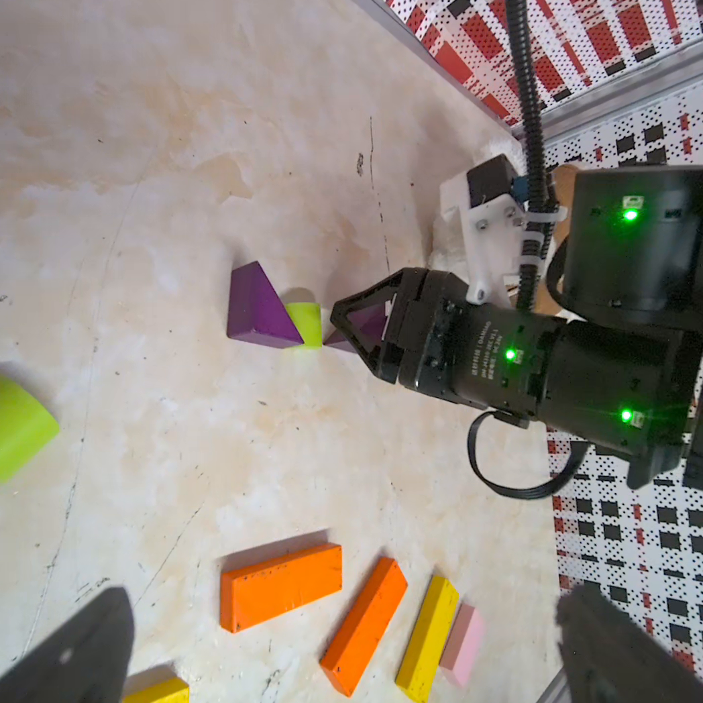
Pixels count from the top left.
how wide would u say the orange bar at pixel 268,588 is Roughly 3.3 cm
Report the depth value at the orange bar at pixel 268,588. Roughly 27.9 cm
